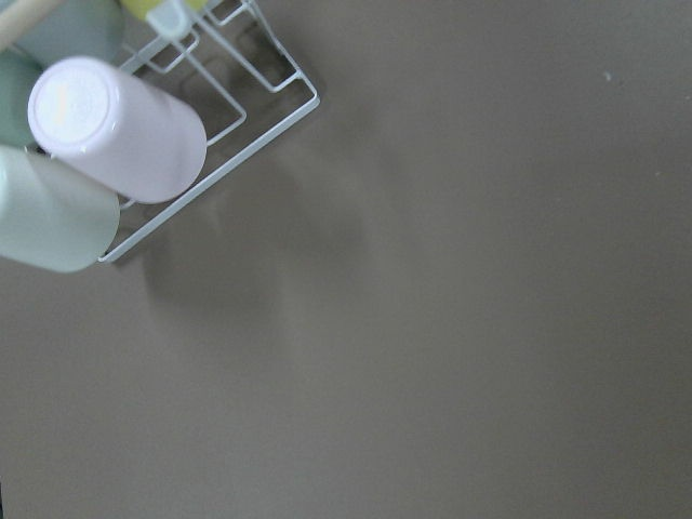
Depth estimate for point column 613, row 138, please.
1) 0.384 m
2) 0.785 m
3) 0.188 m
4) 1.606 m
1) 0.384 m

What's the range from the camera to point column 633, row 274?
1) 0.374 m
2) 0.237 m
1) 0.374 m

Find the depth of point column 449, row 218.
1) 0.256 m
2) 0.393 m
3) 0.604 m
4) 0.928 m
2) 0.393 m

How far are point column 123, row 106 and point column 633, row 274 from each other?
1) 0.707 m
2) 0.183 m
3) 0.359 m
3) 0.359 m

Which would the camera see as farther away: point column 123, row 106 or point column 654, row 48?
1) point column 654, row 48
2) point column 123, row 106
1) point column 654, row 48

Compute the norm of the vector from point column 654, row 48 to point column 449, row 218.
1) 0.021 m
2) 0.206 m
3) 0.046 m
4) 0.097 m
2) 0.206 m

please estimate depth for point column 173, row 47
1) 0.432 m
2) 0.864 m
1) 0.432 m

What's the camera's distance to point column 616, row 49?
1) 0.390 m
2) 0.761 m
1) 0.390 m

